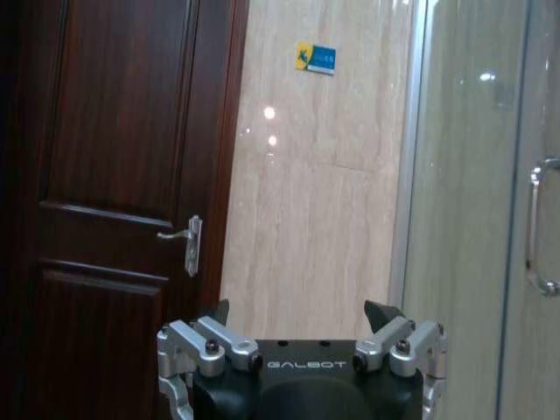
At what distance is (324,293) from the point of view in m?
0.888

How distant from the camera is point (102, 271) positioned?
95.3 centimetres

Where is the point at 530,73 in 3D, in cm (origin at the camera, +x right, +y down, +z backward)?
(45.4, -19.5, -51.4)

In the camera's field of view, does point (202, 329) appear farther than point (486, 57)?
No

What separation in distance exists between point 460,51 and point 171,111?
3.033ft

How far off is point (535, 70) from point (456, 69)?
1.169 ft

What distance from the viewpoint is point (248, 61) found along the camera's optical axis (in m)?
0.892

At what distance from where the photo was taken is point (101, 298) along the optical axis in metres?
0.951

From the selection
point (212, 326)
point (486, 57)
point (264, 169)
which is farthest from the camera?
point (264, 169)

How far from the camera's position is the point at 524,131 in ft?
1.678

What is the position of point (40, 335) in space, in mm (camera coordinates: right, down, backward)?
(-816, 302, -938)

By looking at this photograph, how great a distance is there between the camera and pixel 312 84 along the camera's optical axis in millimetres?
901

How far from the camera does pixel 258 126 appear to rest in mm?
889

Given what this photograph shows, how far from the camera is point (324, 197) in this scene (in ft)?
2.940

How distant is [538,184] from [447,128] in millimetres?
430

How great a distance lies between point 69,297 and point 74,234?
15.8 centimetres

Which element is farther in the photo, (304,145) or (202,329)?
(304,145)

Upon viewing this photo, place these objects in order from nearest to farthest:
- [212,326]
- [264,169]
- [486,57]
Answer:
[212,326] → [486,57] → [264,169]

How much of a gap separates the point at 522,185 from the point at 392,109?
477mm

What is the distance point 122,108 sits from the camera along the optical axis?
3.182 ft

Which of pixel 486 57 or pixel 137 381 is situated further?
pixel 137 381

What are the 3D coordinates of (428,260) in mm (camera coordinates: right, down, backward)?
(450, 104, -871)

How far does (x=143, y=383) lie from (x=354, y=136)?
94.2cm
